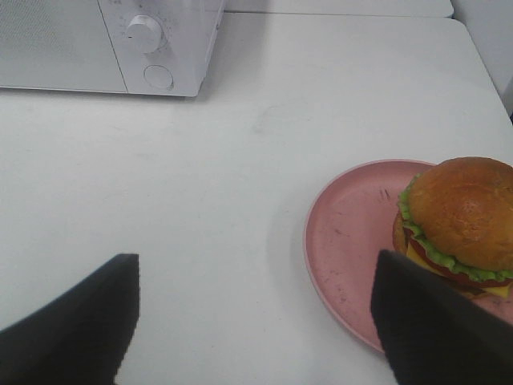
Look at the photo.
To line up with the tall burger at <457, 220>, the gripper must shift right.
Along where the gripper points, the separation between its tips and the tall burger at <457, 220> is 173 mm.
